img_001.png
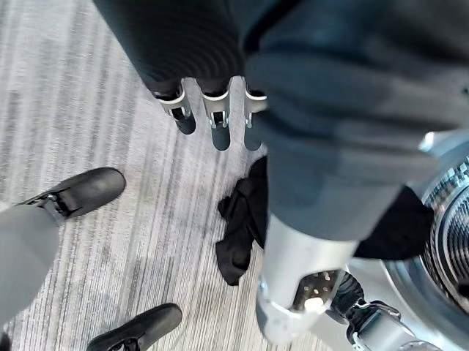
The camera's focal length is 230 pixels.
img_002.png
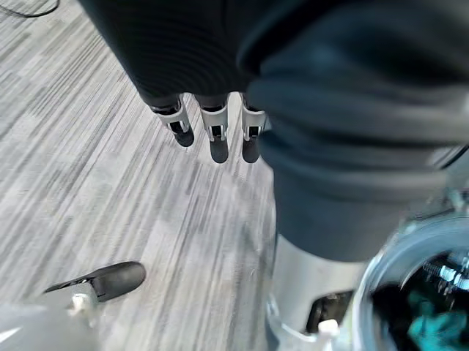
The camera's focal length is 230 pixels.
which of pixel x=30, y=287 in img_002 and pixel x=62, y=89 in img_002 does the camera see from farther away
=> pixel x=62, y=89 in img_002
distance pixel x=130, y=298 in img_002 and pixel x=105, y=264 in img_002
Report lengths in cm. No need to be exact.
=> 9 cm
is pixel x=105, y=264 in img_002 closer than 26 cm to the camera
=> no
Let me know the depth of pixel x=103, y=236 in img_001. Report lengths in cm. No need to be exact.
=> 41 cm
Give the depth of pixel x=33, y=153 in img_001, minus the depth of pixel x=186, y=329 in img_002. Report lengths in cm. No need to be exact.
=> -16 cm
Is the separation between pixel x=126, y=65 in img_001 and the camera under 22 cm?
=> no
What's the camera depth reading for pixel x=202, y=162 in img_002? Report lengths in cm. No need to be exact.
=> 68 cm
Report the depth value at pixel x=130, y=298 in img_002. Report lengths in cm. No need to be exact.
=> 49 cm
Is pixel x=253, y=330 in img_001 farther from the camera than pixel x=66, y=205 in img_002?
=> yes
